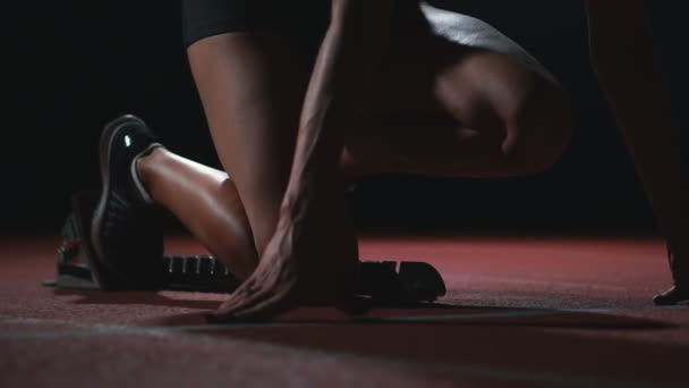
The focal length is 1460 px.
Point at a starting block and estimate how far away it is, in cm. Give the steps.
Location: (219, 273)
Edge pixels: (59, 253), (443, 291)
Size in pixels = sqrt((443 - 59)^2 + (291 - 253)^2) = 386 px
Actual size ≈ 61.6 cm
Depth = focal length * actual size / size in pixels = 1460 * 61.6 / 386 = 233.0 cm
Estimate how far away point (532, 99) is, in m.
2.033
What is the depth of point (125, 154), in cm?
234.1
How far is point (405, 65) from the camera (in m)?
2.147
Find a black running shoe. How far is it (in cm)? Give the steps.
Location: (127, 209)
Edge pixels: (122, 116), (132, 288)
Size in pixels = sqrt((132 - 122)^2 + (288 - 116)^2) = 172 px
Actual size ≈ 27.5 cm
Depth = focal length * actual size / size in pixels = 1460 * 27.5 / 172 = 233.4 cm
